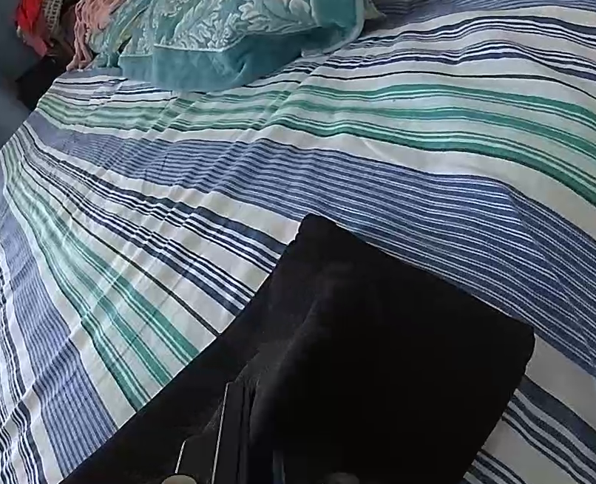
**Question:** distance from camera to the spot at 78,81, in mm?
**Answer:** 1079 millimeters.

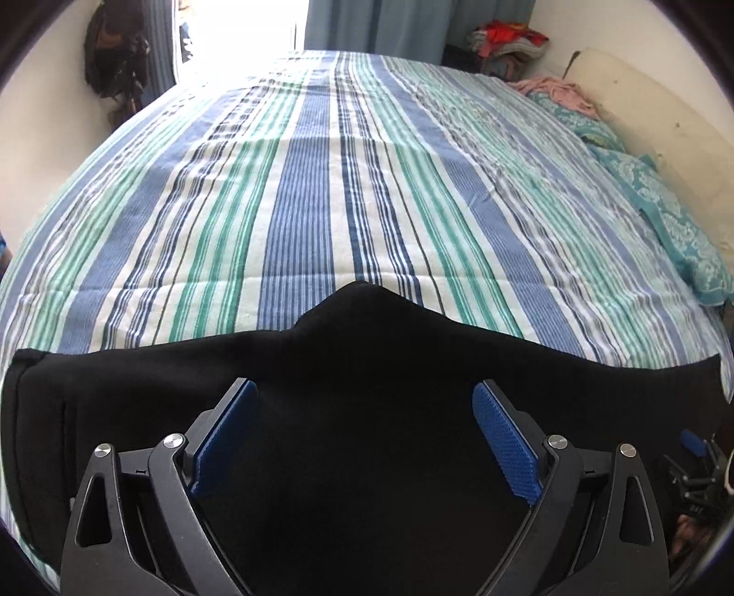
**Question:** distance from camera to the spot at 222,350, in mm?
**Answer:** 139 millimeters.

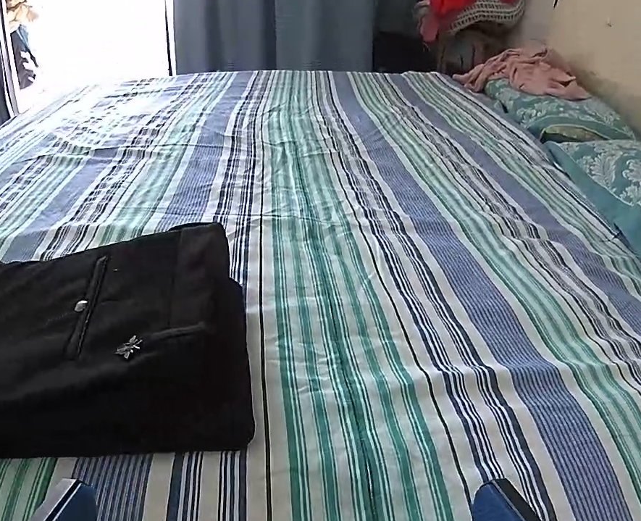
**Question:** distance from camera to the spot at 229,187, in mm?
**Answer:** 639 millimeters.

